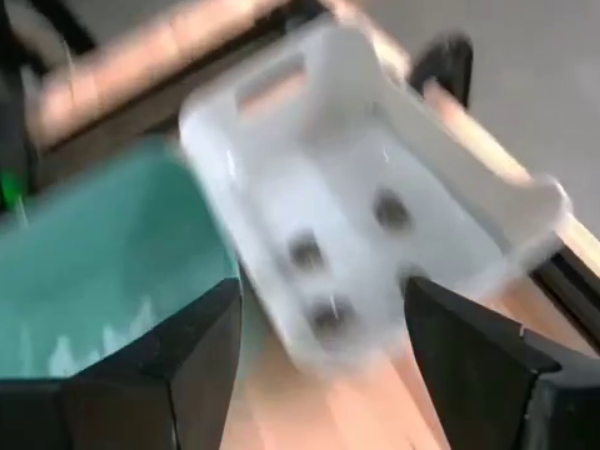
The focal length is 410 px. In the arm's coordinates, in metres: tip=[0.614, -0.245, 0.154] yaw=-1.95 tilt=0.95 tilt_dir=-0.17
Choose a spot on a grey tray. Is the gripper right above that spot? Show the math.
Grey tray: at (260, 139)
Where the gripper would land: (366, 359)
Offset right in the image: about -0.066 m
Offset up in the image: about 0.170 m
Image right, in the arm's axes = (cos(yaw), sin(yaw)) = (cos(-1.95), sin(-1.95)) = (-0.370, -0.929)
Image up, in the arm's axes = (-sin(yaw), cos(yaw)) = (0.929, -0.370)
Move = offset right * image right + offset up * image up = -0.066 * (-0.370, -0.929) + 0.170 * (0.929, -0.370) = (0.182, -0.002) m
Goal = tip + move = (0.614, -0.245) + (0.182, -0.002) = (0.796, -0.247) m
Distance to move = sqrt(0.182^2 + (-0.002)^2) = 0.182 m
Lined up (within 0.02 m)? 0.182 >= 0.02, so no
